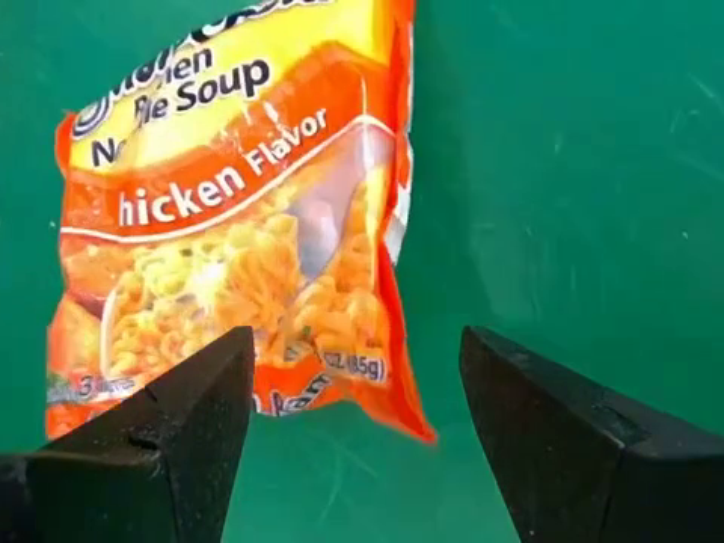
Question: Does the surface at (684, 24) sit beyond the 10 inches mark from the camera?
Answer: No.

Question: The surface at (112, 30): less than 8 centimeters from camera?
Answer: No.

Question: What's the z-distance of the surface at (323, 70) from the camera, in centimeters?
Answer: Approx. 11.2 centimeters.

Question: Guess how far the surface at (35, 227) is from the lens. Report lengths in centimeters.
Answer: Approx. 20.4 centimeters.

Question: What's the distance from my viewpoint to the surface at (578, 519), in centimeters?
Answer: Approx. 7.0 centimeters.

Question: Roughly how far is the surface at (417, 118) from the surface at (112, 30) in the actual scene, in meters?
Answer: Approx. 0.140 meters.

